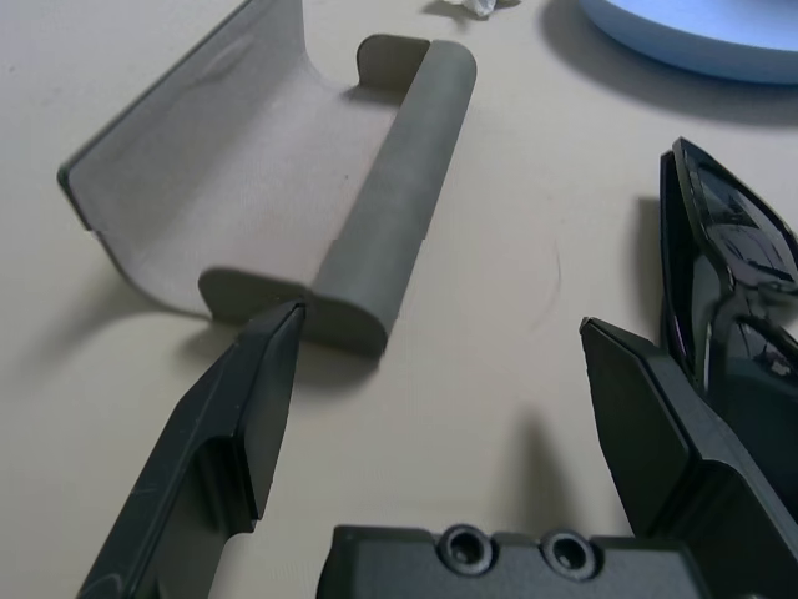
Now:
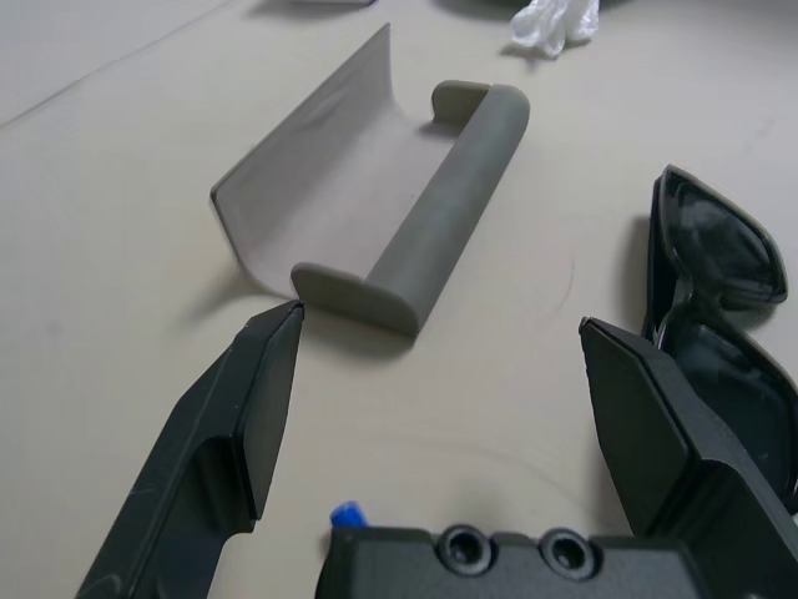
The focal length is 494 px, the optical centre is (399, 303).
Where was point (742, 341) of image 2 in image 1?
[783, 339]
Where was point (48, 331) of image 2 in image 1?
out of view
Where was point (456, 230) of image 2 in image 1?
[418, 216]
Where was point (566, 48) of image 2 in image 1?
[497, 7]
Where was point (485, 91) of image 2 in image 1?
[425, 48]
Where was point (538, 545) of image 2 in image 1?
on the gripper
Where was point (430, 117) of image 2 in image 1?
[356, 81]
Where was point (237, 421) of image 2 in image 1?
on the gripper
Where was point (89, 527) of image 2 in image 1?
out of view
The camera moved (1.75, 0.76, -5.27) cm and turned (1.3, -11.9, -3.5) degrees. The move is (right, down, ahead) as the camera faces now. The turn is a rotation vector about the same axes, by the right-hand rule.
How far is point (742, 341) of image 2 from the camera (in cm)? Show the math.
In image 1: (783, 339)
Lens distortion: small
Corrected for the turn = (783, 339) rotated by (-1.3, 11.9, 3.5) degrees = (980, 392)
Shift in x = 980 − 742 = 238 px
Pixels from centre = 980 − 399 = 581 px
Depth = (focal length × move right − pixels from centre × move ahead) / shift = (494 × 1.75 − 581 × (-5.27)) / 238 = (864.5 − (-3061.87)) / 238 = 3926.37 / 238 = 16.5 cm
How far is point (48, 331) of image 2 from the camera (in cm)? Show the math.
In image 1: out of view, so can't triangulate
Depth ≈ 23.6 cm
